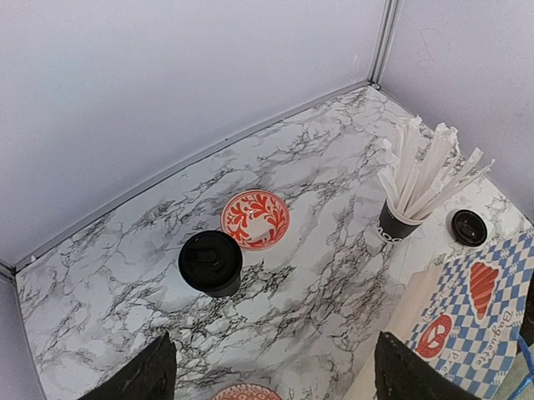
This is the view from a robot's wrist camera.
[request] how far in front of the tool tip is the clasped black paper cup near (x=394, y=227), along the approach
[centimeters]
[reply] 33.2 cm
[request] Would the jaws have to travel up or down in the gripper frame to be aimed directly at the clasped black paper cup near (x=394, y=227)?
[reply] down
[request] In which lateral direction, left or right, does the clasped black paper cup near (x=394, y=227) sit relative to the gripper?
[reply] right
